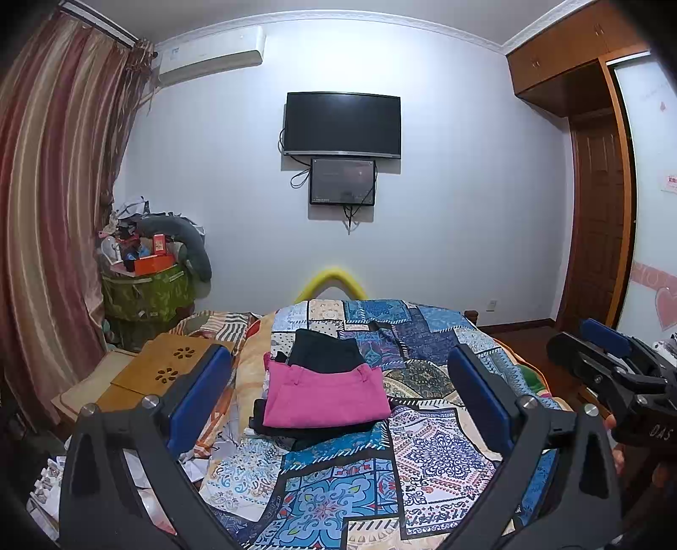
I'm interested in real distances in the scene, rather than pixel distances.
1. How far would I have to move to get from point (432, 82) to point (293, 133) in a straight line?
1.060 m.
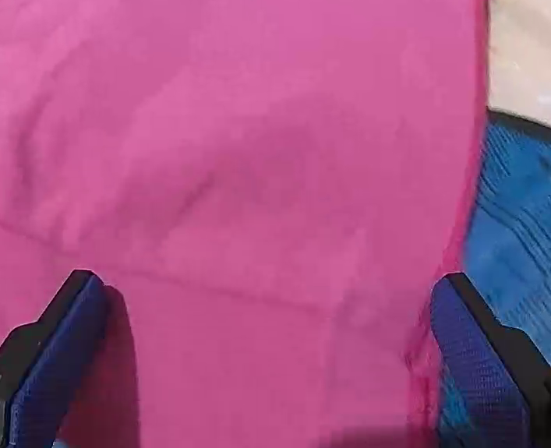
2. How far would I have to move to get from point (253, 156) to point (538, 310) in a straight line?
0.087 m.
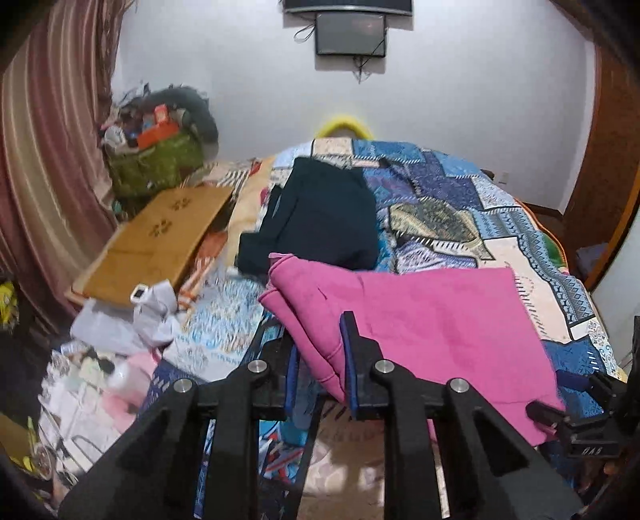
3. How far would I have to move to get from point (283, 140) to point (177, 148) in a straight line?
0.686 m.
